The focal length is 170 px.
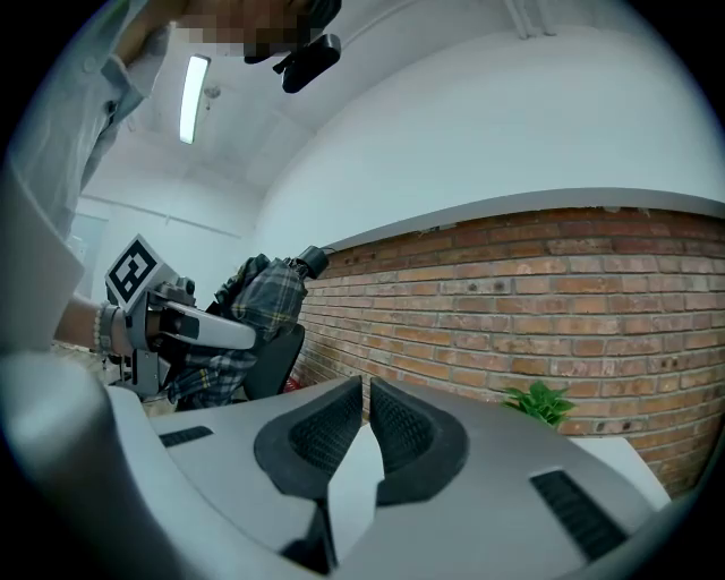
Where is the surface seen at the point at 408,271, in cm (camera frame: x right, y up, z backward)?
(19.3, 8.4, -71.7)

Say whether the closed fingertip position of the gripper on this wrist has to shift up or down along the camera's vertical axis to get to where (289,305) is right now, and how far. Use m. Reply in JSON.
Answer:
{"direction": "up", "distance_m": 0.036}

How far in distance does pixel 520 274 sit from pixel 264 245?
239.1 centimetres

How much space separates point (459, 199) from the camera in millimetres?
459

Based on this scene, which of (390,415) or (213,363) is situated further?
(213,363)

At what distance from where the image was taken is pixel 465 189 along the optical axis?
0.447 m

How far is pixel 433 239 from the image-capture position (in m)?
0.658

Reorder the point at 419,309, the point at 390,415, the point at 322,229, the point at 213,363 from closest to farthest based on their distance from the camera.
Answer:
1. the point at 390,415
2. the point at 213,363
3. the point at 419,309
4. the point at 322,229

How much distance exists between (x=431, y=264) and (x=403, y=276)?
131 millimetres

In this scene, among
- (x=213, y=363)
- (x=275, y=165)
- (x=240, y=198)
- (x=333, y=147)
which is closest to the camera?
(x=213, y=363)

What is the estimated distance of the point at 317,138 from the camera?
1.522 m

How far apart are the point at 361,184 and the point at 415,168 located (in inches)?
11.97

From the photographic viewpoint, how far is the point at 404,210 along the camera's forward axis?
596 mm

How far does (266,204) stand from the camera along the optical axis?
2468 millimetres

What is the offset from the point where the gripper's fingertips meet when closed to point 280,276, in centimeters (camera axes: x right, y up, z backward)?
(-9.3, 7.0, -8.6)

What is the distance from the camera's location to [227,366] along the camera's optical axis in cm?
15.0

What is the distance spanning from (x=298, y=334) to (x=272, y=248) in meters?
1.276

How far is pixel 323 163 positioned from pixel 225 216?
2453 millimetres

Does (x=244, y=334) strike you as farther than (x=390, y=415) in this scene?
Yes

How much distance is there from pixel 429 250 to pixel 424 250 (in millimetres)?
26

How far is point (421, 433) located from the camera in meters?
0.060

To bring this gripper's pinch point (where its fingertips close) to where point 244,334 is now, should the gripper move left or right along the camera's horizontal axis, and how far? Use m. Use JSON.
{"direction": "left", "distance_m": 0.123}

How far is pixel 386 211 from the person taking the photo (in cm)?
65.5

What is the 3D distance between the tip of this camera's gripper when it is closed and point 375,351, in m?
0.697

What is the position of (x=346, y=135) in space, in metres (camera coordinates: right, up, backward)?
(-0.133, 1.196, -1.039)

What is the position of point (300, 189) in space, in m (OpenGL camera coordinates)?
(-0.586, 0.948, -1.409)

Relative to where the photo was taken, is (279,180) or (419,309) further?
(279,180)
